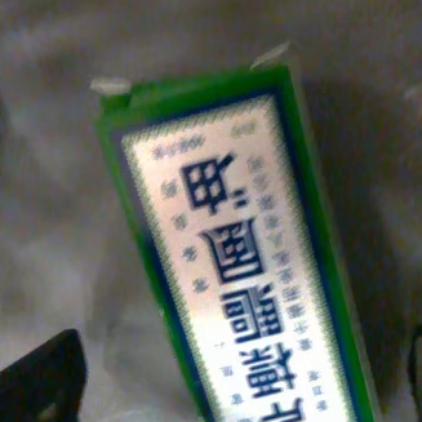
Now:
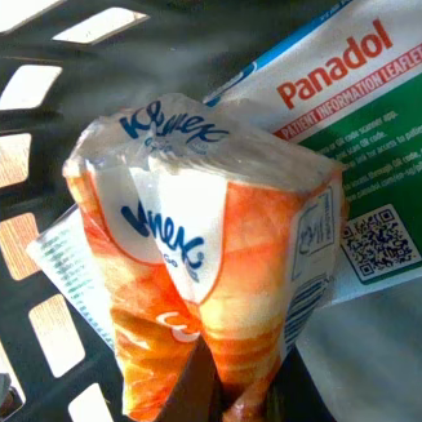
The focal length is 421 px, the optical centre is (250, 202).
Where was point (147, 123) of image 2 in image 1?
out of view
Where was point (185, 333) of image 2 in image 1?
out of view
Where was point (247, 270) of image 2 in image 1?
out of view
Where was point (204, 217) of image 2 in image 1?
out of view
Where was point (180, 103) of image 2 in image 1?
out of view
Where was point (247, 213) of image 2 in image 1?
out of view
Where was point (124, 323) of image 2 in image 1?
out of view
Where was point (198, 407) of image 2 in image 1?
on the gripper
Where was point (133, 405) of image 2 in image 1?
out of view
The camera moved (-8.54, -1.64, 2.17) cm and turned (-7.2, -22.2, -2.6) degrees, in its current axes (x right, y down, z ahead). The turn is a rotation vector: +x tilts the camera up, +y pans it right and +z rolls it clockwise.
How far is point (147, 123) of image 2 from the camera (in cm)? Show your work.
Same point in image 1: out of view, so can't triangulate
Depth ≈ 7.6 cm
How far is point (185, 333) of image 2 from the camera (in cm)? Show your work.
Same point in image 1: out of view, so can't triangulate
Depth ≈ 9.0 cm
